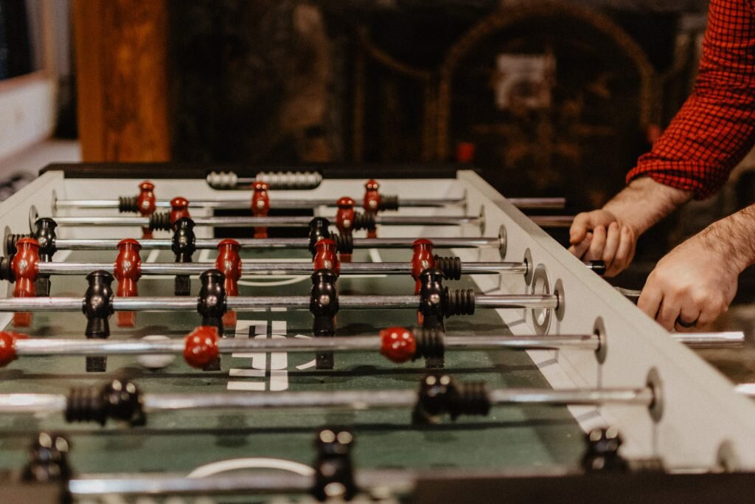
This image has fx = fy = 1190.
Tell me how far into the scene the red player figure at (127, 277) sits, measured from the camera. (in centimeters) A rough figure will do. 143 centimeters.
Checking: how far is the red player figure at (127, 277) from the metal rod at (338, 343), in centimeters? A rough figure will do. 37 centimeters.
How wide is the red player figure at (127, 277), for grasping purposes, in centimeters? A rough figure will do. 3 centimeters.
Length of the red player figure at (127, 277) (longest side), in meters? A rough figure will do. 0.11 meters.
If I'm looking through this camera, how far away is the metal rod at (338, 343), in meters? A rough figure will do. 1.18 meters.
